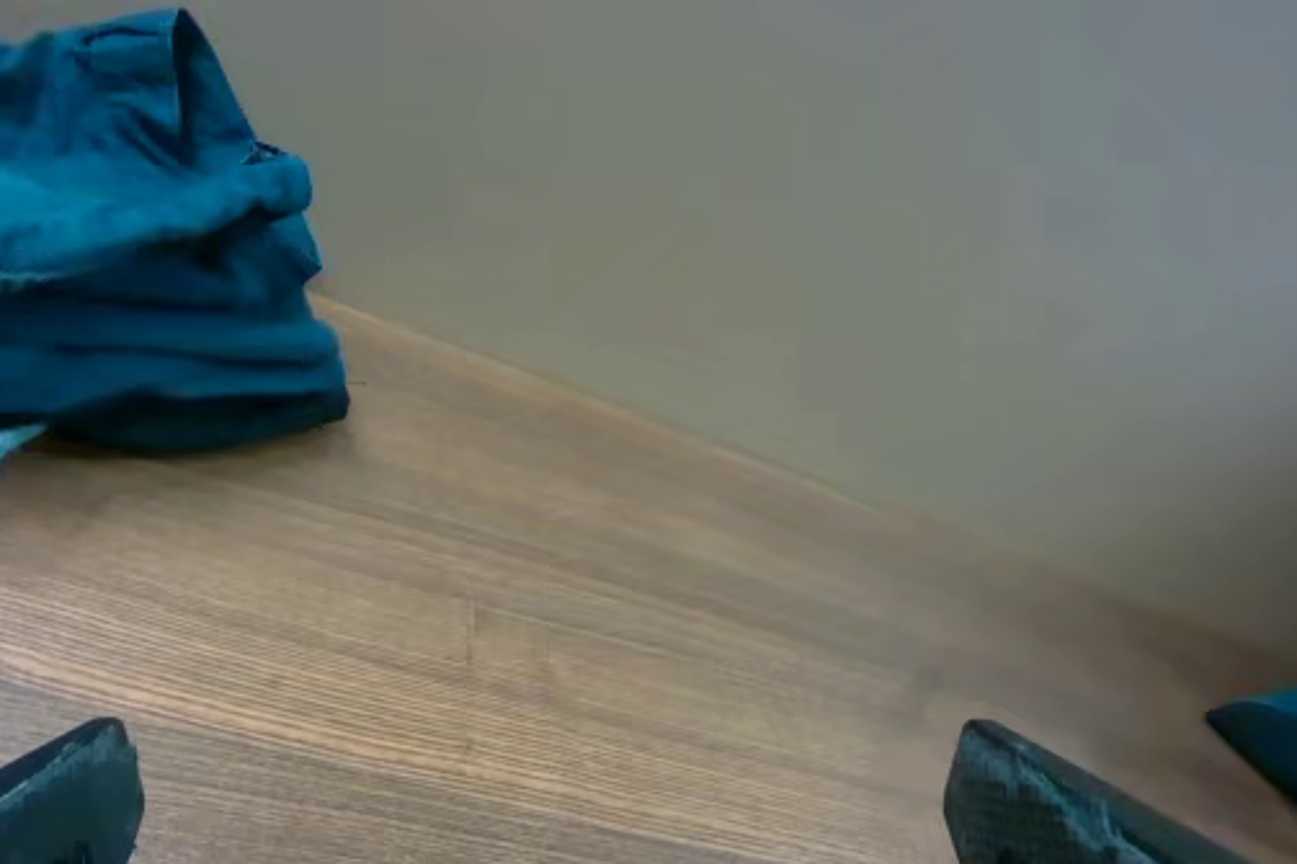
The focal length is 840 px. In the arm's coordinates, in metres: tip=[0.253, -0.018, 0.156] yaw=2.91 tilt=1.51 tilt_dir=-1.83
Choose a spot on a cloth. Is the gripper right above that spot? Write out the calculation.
Cloth: at (24, 256)
Spot straight below the gripper: below the picture
Error right in the picture ≈ -0.163 m
Error up in the picture ≈ 0.214 m
Picture right, in the arm's axes = (cos(yaw), sin(yaw)) = (cos(2.91), sin(2.91)) = (-0.973, 0.230)
Picture up, in the arm's axes = (-sin(yaw), cos(yaw)) = (-0.230, -0.973)
Move = error right × picture right + error up × picture up = -0.163 × (-0.973, 0.230) + 0.214 × (-0.230, -0.973) = (0.109, -0.246) m
New position = tip + move = (0.253, -0.018) + (0.109, -0.246) = (0.362, -0.264) m
Length of the move = √(0.109² + (-0.246)²) = 0.269 m
Lined up (within 0.02 m)? 0.269 ≥ 0.02, so no
